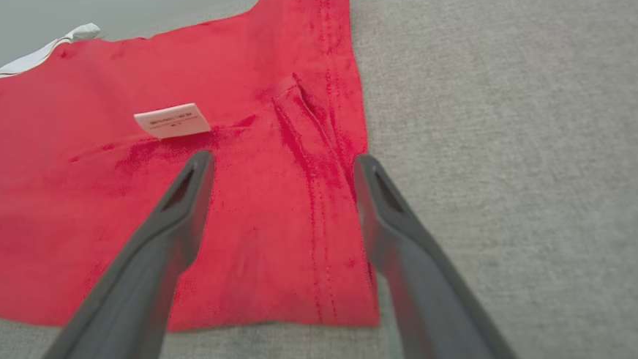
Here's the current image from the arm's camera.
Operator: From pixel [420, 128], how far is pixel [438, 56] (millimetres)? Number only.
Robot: 50
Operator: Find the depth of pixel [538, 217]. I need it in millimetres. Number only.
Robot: 130
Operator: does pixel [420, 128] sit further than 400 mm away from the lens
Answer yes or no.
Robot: no
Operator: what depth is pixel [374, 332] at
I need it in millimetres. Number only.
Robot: 122
